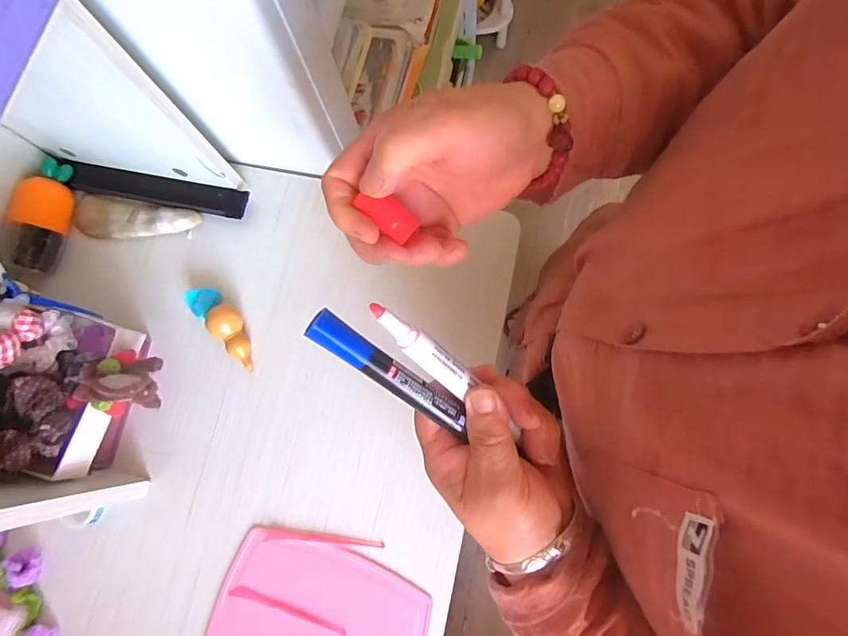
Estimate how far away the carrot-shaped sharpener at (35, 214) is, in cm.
45.3
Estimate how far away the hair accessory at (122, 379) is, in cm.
34.5
